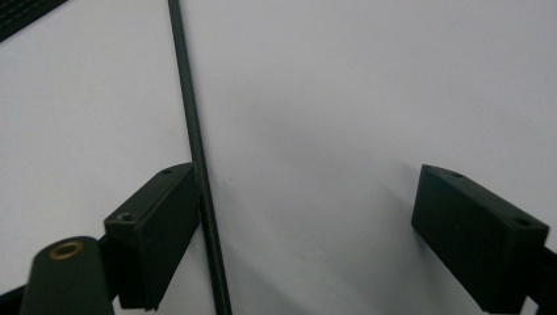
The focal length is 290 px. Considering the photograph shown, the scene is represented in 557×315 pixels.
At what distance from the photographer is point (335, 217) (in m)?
0.108

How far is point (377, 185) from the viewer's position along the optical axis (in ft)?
0.370

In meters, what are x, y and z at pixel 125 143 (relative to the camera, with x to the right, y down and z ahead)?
(-0.064, -0.006, 0.119)

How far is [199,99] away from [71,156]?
57mm

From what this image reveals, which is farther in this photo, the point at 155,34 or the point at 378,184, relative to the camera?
the point at 155,34

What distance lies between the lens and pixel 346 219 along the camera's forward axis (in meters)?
0.108

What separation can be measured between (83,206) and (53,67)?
2.89 inches

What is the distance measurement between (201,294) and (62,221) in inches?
2.37

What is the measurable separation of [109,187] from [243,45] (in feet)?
0.287

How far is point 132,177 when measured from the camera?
11.3 centimetres

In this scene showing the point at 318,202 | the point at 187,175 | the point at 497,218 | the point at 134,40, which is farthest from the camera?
the point at 134,40

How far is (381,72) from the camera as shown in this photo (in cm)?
13.3

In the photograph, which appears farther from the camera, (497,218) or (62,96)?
(62,96)

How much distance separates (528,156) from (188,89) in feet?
0.483

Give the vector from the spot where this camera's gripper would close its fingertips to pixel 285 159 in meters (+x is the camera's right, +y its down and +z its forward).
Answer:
(-0.006, -0.006, 0.004)

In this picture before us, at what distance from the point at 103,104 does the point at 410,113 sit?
13.6 cm

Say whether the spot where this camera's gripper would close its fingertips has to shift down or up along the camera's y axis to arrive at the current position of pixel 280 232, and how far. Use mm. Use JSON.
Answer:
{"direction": "down", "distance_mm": 21}

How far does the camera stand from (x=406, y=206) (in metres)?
0.110

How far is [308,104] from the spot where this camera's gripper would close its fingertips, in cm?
3.3

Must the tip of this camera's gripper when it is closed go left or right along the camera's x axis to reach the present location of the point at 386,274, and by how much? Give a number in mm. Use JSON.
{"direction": "right", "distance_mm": 30}

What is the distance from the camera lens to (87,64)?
13.4 cm

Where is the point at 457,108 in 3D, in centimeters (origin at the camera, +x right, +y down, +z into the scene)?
(8.0, -2.2, 12.6)

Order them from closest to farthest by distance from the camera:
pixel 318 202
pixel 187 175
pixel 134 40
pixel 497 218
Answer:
pixel 497 218
pixel 187 175
pixel 318 202
pixel 134 40

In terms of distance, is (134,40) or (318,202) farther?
(134,40)

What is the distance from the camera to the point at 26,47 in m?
0.138

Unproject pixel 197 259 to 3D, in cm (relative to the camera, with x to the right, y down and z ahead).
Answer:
(-2.9, 3.6, 10.2)

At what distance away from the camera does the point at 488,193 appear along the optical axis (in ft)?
0.234
